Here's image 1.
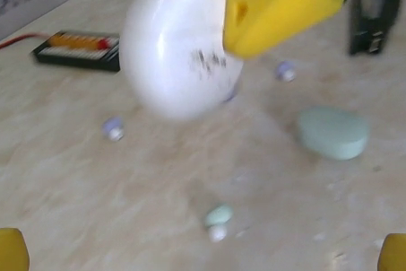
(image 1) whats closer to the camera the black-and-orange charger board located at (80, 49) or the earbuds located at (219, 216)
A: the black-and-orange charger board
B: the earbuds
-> B: the earbuds
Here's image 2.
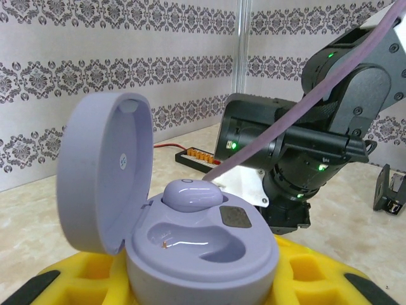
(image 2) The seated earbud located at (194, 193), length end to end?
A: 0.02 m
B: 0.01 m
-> A: 0.02 m
